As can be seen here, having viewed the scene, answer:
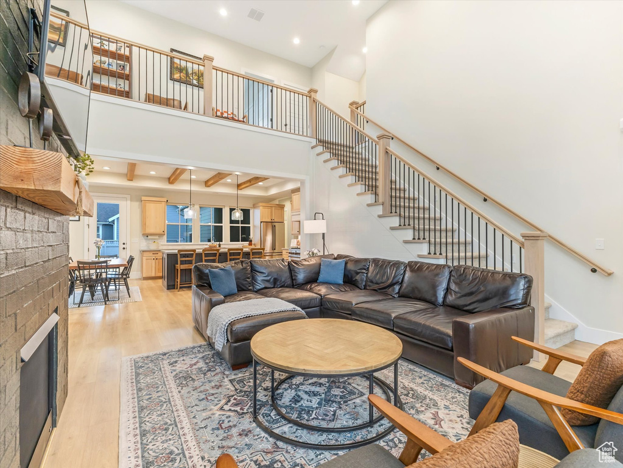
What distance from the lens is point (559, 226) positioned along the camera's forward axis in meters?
3.76

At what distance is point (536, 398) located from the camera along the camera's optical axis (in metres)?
1.19

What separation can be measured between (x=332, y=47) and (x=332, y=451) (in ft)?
28.7

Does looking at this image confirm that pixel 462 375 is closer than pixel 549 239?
Yes

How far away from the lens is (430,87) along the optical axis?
5.42m

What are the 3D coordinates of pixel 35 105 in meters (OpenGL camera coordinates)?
(-0.95, 0.44, -1.04)

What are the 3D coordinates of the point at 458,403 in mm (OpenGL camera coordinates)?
(1041, -1202, -2158)

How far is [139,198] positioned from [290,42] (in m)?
6.07

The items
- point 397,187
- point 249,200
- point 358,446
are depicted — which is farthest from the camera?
point 249,200

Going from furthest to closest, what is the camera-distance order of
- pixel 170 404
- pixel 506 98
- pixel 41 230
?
1. pixel 506 98
2. pixel 170 404
3. pixel 41 230

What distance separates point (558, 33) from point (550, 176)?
173 cm

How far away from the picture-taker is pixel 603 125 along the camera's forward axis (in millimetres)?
3383

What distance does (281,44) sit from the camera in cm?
795

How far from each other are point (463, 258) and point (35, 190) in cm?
452

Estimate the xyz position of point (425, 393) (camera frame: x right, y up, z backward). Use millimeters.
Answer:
(865, -1208, -2301)

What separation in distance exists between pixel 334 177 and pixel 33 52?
203 inches

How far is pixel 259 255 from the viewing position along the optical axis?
835cm

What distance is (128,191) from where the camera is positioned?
878cm

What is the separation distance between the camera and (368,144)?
6191 mm

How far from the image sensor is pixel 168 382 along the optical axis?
2498 mm

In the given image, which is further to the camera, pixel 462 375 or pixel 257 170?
pixel 257 170

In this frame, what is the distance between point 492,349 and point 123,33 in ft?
28.1

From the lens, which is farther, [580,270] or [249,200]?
[249,200]
